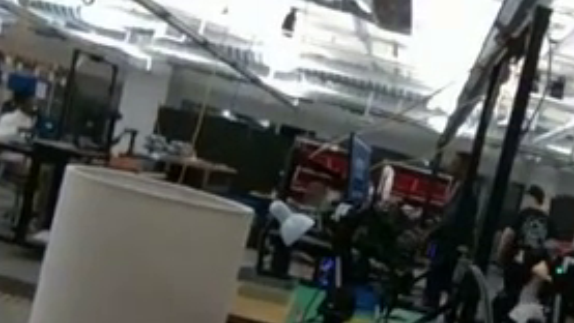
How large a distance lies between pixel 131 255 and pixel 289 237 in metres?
1.981

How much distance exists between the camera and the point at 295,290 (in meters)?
2.235

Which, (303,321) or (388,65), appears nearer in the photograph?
(303,321)

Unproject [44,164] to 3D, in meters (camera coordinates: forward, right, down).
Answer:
(6.133, -1.951, 0.052)

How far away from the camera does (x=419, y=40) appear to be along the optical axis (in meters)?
5.601

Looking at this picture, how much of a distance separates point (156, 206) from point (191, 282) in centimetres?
7.2

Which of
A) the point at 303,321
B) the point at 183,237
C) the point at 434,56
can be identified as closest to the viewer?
the point at 183,237

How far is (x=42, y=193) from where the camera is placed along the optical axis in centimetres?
611.4

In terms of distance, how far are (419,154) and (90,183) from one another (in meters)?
5.257

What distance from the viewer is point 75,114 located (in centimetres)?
592.3

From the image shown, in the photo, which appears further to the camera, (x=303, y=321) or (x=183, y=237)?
(x=303, y=321)

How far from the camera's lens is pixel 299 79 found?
590.9 centimetres

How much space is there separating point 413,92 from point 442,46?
442 millimetres

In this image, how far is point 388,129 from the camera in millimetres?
5706

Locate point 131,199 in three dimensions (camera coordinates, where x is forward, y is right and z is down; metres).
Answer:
(0.550, -0.115, 0.031)

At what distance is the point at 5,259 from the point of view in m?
5.542

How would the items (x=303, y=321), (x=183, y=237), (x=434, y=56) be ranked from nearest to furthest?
(x=183, y=237) → (x=303, y=321) → (x=434, y=56)

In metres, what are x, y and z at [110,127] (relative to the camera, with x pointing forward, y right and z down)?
(5.883, -1.366, -0.253)

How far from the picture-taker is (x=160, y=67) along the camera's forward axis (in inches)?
240.72

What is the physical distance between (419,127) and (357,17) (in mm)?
1019

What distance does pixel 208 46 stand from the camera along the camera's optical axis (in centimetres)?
596.6

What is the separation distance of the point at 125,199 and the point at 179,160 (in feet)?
16.111
